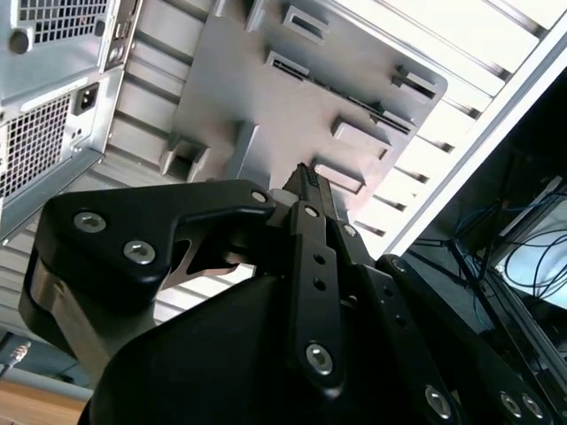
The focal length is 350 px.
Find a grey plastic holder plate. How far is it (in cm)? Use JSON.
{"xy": [286, 70], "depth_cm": 29.3}
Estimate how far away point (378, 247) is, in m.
0.424
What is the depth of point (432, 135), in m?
0.349
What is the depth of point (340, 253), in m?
0.116
